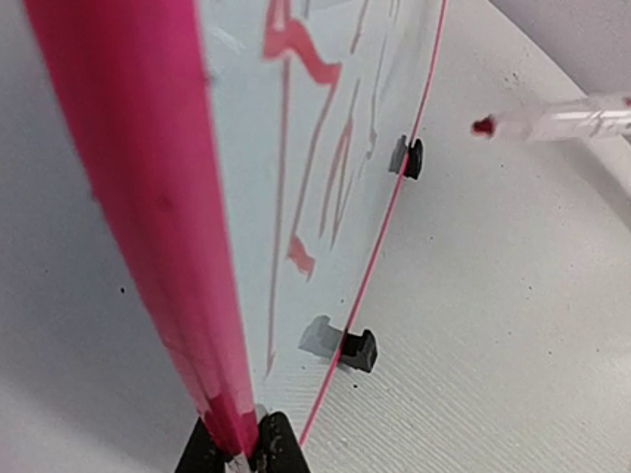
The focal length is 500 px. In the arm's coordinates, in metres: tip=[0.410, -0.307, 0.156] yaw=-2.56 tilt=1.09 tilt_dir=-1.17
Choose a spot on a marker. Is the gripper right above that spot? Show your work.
Marker: pixel (608, 114)
Going straight down, the gripper lands at: (142, 455)
Offset right in the image ≈ 0.076 m
Offset up in the image ≈ 0.060 m
Image right, in the arm's axes = (cos(yaw), sin(yaw)) = (cos(-2.56), sin(-2.56)) = (-0.836, -0.549)
Image up, in the arm's axes = (-sin(yaw), cos(yaw)) = (0.549, -0.836)
Move = offset right * image right + offset up * image up = 0.076 * (-0.836, -0.549) + 0.060 * (0.549, -0.836) = (-0.031, -0.092) m
New position = tip + move = (0.410, -0.307) + (-0.031, -0.092) = (0.379, -0.399) m
Distance to move = sqrt((-0.031)^2 + (-0.092)^2) = 0.097 m
Lined up (within 0.02 m)? 0.097 >= 0.02, so no
